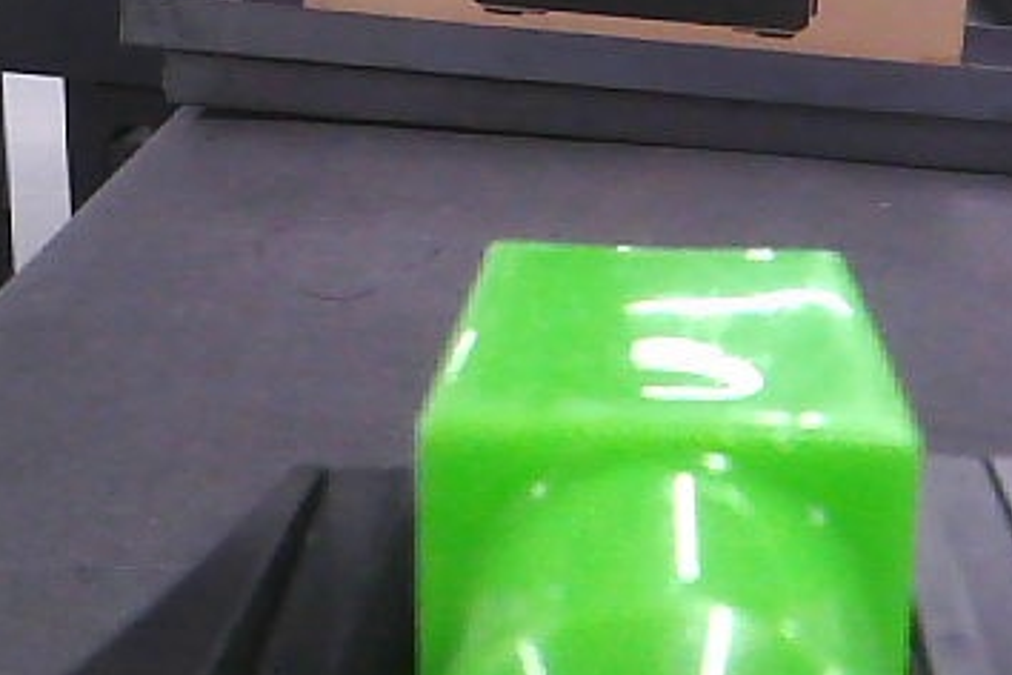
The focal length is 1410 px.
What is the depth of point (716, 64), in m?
0.954
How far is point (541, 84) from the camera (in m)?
0.960
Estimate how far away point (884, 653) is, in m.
0.083
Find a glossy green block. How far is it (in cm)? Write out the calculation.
Location: (673, 447)
Opposite edges: (417, 572), (909, 576)
Span in the image = √((909 − 417)² + (576 − 572)²) = 492 px
Physical span ≈ 3.1 cm
Distance = focal length × physical span / span in the image = 1410 × 3.1 / 492 = 8.9 cm
